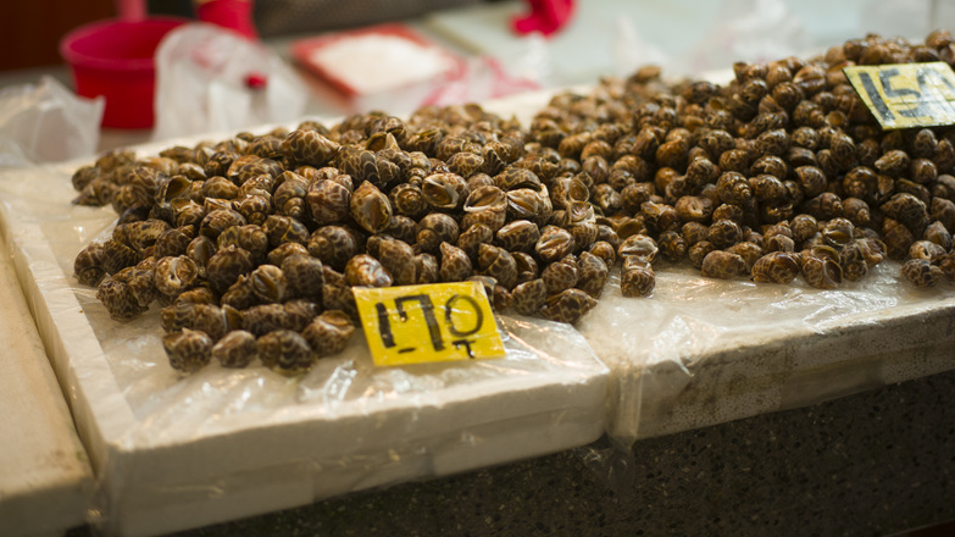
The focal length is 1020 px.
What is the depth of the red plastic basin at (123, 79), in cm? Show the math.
Edge pixels: (185, 19), (103, 126)
Physical size ≈ 25.5 cm
Size in the image = √((185 − 103)² + (126 − 19)²) = 135 px
Depth = focal length × physical size / size in the image = 1020 × 25.5 / 135 = 192.7 cm
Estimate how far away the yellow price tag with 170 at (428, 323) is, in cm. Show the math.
Edge pixels: (362, 327), (494, 317)
Physical size ≈ 14.5 cm
Size in the image = √((494 − 362)² + (327 − 317)²) = 132 px
Depth = focal length × physical size / size in the image = 1020 × 14.5 / 132 = 112.0 cm
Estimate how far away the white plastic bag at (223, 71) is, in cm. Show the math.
Edge pixels: (154, 90), (308, 90)
Physical size ≈ 29.1 cm
Size in the image = 308 − 154 = 154 px
Depth = focal length × physical size / size in the image = 1020 × 29.1 / 154 = 192.7 cm
